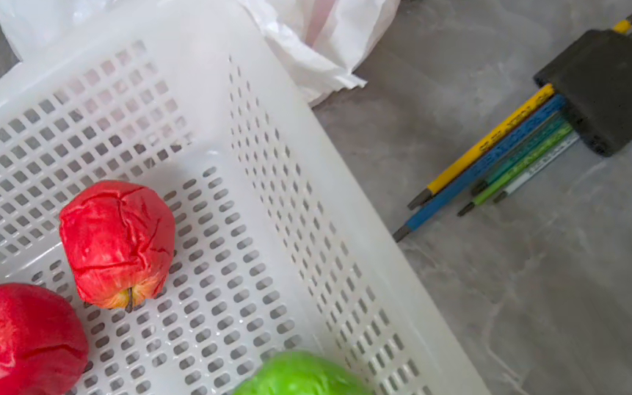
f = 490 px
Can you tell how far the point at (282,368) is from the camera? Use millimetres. Approx. 220 millimetres.
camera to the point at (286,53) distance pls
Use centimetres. Approx. 25.3 centimetres.
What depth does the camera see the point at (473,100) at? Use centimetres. Approx. 34.7 centimetres.
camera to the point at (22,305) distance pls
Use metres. Approx. 0.241 metres.
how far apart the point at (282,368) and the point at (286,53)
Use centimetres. Approx. 14.0 centimetres.
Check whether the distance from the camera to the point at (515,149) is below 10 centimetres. No.
